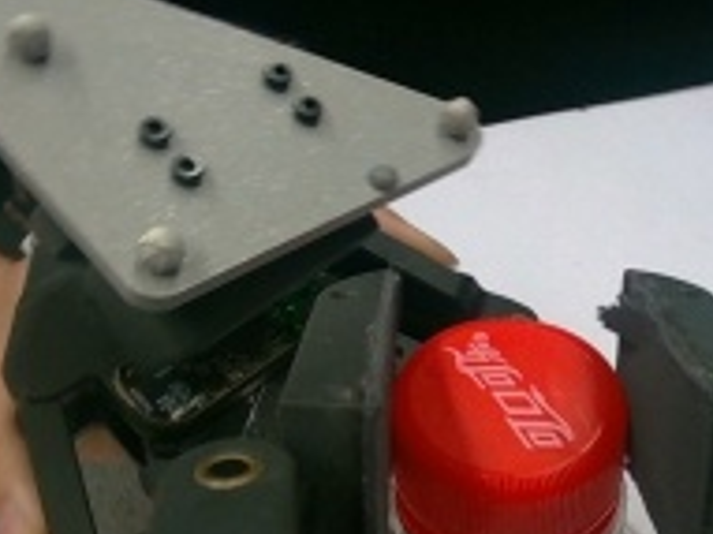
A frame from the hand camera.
What's the depth of the surface at (584, 319) in this frame? 39.0 centimetres
From where the camera sits, does the surface at (296, 72) lie nearer than the surface at (584, 494)? no
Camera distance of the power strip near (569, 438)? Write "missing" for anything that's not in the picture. missing
